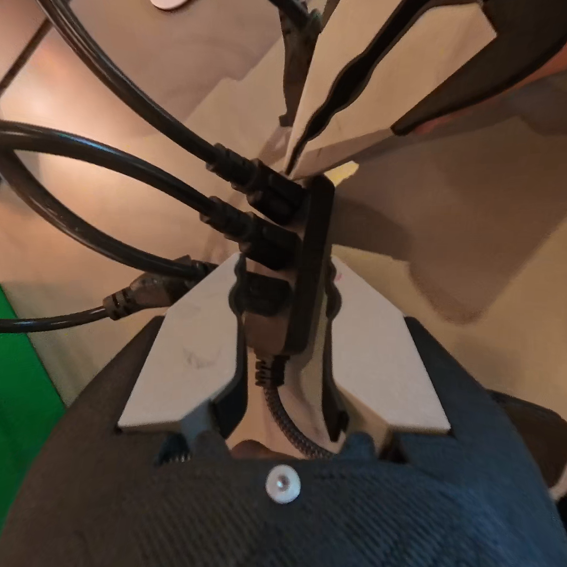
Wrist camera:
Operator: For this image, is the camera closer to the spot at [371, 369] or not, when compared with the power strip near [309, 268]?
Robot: Yes
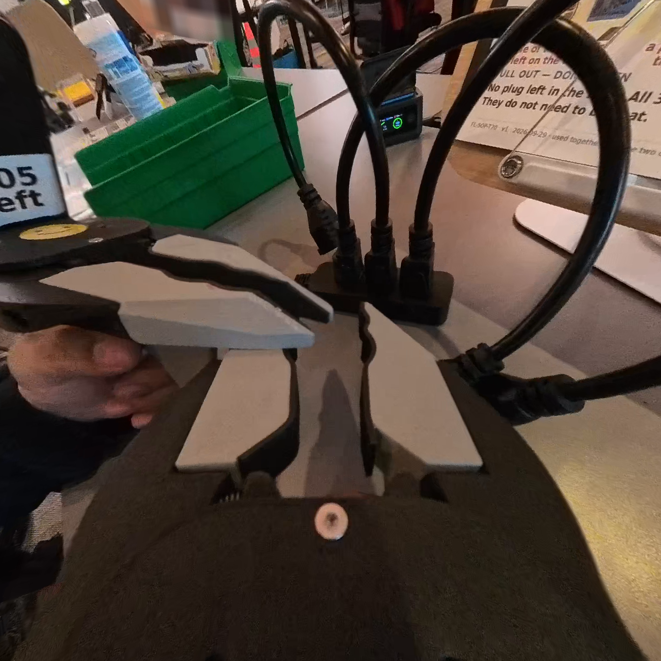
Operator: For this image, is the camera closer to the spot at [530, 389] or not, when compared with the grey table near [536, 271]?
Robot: Yes
